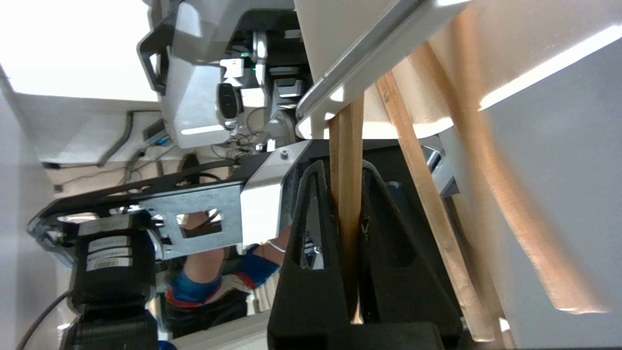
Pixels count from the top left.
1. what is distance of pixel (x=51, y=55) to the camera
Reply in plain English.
The depth is 79.3 cm.
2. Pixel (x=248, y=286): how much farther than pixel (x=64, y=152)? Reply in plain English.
35.2 cm more distance.
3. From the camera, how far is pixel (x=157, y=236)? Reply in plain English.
Roughly 40.8 cm from the viewpoint.
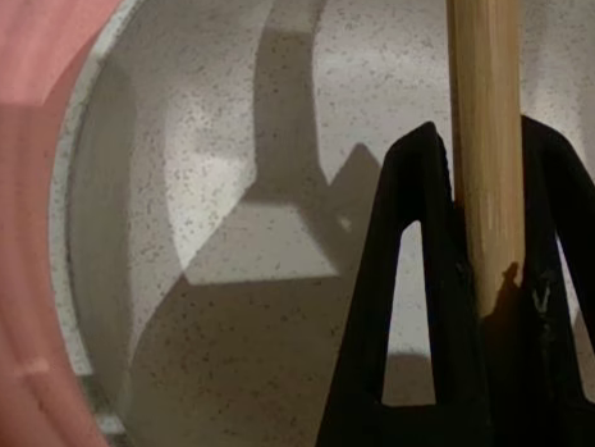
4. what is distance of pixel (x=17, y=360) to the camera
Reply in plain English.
The depth is 15.0 cm.
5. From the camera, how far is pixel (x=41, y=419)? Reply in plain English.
Roughly 14.8 cm from the viewpoint.
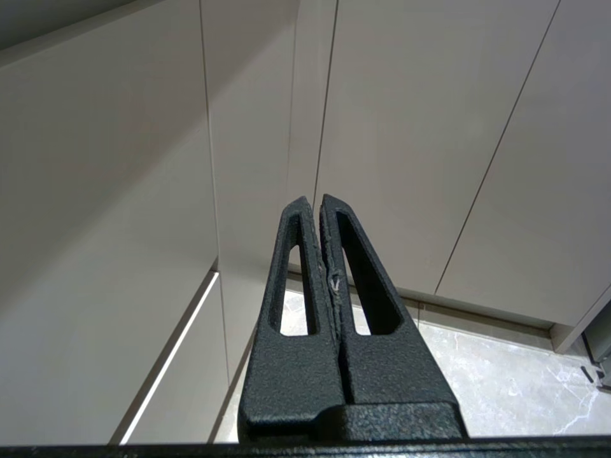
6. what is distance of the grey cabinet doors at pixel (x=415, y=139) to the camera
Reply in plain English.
The depth is 78.3 cm.
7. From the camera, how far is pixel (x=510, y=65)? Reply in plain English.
Roughly 67.5 cm from the viewpoint.
